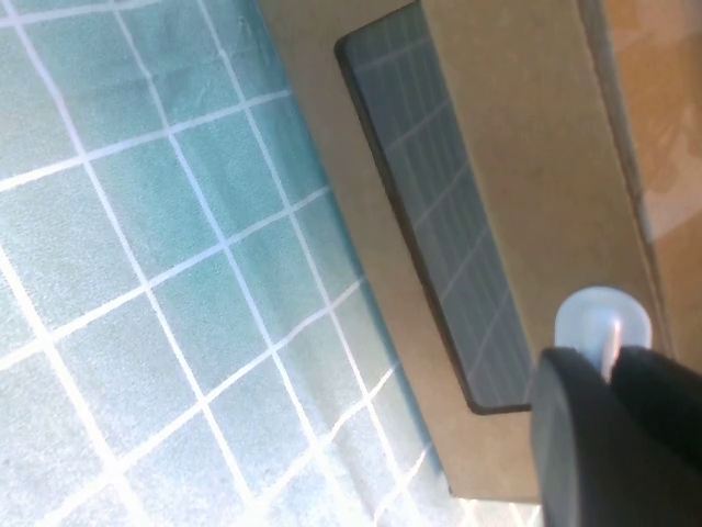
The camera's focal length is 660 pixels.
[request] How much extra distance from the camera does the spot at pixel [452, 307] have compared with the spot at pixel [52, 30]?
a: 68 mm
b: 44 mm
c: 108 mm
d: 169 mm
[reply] a: 68 mm
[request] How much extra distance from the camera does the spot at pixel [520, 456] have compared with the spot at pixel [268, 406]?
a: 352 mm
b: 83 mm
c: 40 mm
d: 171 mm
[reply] c: 40 mm
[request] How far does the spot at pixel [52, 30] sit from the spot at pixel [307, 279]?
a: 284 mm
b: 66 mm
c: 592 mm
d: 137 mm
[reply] d: 137 mm
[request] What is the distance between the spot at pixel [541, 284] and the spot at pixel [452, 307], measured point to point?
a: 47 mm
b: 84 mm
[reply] a: 47 mm
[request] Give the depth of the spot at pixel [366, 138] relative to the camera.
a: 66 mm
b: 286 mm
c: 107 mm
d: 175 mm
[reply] b: 286 mm
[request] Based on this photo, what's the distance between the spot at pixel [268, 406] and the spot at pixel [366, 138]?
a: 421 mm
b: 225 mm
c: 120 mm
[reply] c: 120 mm
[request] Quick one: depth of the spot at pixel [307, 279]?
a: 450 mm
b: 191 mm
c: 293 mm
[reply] c: 293 mm
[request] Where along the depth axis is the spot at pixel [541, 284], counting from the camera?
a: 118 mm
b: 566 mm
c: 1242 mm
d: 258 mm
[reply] d: 258 mm
